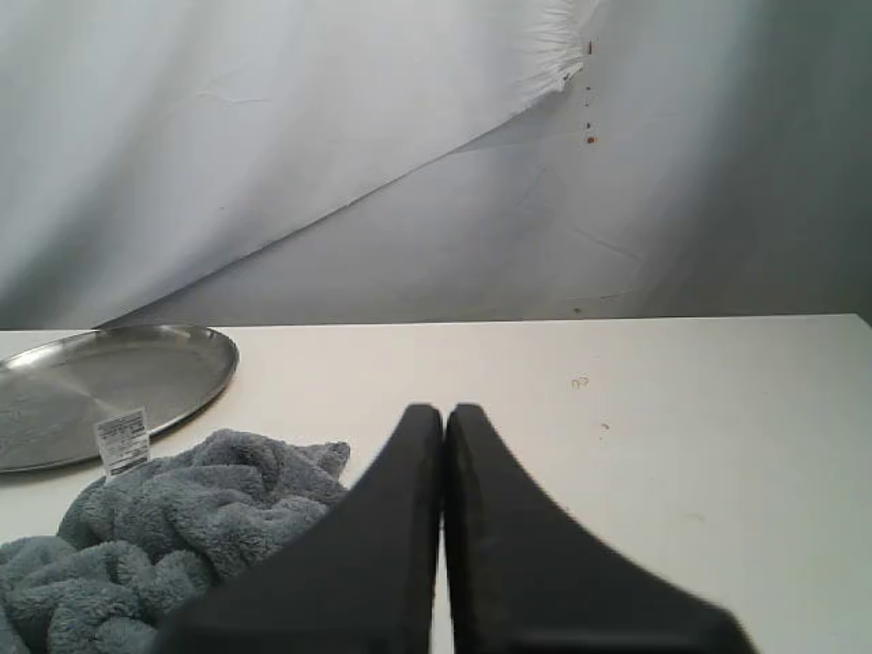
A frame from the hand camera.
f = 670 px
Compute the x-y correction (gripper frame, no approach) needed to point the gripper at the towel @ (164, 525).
14cm left / 16cm down
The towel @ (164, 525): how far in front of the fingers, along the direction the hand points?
around 19cm
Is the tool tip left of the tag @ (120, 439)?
no
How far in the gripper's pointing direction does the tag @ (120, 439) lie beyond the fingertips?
around 28cm
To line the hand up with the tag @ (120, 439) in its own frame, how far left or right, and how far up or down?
20cm left / 16cm down
